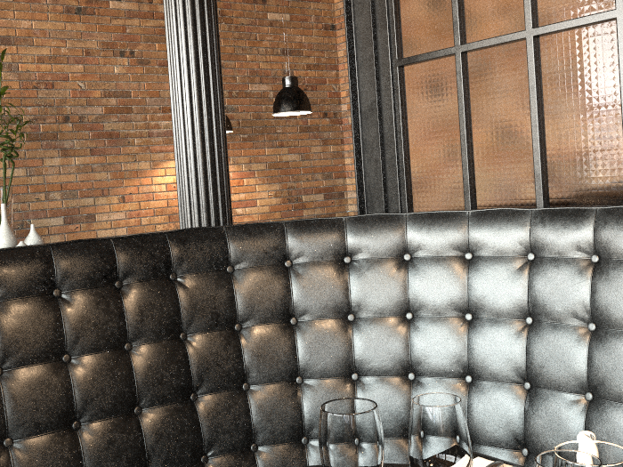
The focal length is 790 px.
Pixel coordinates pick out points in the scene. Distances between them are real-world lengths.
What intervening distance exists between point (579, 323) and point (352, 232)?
69cm

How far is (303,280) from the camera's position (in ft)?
7.87

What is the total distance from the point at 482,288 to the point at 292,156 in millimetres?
5947

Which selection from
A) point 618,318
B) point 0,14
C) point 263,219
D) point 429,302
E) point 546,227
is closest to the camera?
point 618,318

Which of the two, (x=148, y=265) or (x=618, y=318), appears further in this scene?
(x=148, y=265)

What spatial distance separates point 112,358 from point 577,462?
1445 millimetres

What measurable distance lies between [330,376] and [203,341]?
39cm

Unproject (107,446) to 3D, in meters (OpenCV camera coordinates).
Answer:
(-0.54, 0.56, 2.06)

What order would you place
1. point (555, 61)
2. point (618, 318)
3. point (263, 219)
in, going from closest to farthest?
1. point (618, 318)
2. point (555, 61)
3. point (263, 219)

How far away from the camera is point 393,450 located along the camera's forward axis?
7.61 feet

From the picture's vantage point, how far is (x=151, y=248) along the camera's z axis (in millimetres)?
2246

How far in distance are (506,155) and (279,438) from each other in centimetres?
127

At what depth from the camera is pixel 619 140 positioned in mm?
2488

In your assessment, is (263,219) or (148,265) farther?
(263,219)

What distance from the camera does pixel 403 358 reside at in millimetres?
2344

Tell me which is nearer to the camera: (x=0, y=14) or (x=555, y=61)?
(x=555, y=61)

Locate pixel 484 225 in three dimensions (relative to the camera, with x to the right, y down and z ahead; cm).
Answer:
(49, -2, 229)

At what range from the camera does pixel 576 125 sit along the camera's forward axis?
2.60 metres

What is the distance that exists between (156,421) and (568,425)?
1081 mm

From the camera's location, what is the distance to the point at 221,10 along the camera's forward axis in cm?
754

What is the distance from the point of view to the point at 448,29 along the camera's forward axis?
9.73 ft

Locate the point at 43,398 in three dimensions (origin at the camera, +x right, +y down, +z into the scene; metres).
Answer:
(-0.68, 0.42, 1.98)

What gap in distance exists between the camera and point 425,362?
2.32 meters
